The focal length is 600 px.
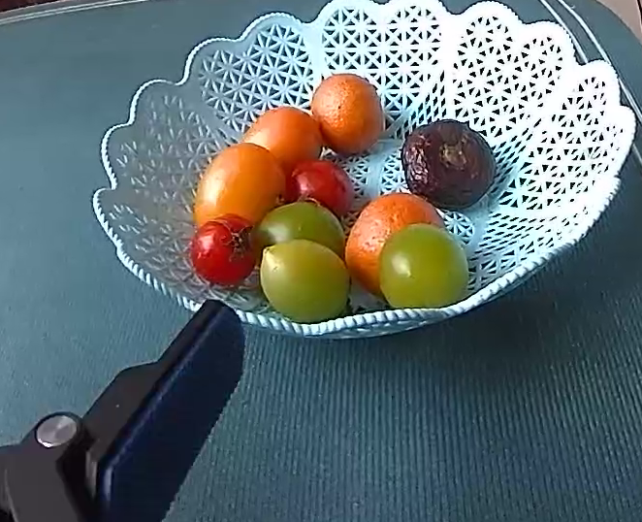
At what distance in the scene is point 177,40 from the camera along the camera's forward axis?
0.442m

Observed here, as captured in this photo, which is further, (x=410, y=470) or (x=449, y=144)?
(x=449, y=144)

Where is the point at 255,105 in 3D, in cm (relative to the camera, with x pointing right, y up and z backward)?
(-3.6, 8.0, -30.7)

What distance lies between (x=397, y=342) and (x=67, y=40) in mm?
421

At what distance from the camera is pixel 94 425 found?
8.3 cm

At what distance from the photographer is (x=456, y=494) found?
17.5 centimetres

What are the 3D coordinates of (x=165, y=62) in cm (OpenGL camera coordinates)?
(-12.0, 13.8, -41.5)

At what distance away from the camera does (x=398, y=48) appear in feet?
1.005

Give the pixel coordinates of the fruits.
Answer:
(338, 202)

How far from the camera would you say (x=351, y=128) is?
275mm

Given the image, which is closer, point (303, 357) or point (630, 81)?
point (303, 357)

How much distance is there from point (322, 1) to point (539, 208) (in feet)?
1.036

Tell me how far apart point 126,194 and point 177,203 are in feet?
0.097

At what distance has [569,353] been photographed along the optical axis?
0.666 feet

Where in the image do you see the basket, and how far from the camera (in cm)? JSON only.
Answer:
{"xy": [537, 75], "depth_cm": 26.1}

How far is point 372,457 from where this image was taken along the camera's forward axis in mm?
191

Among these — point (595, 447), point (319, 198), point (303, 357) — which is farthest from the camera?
point (319, 198)

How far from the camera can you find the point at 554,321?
215 mm

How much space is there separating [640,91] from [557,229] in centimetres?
17.0
